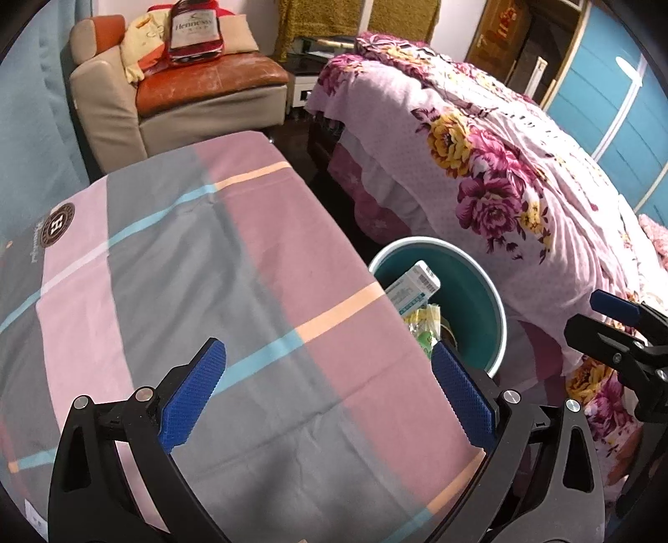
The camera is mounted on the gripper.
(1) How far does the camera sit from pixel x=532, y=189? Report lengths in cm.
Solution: approx. 30 centimeters
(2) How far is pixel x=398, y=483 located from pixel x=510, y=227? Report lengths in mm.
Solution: approx. 385 millimeters
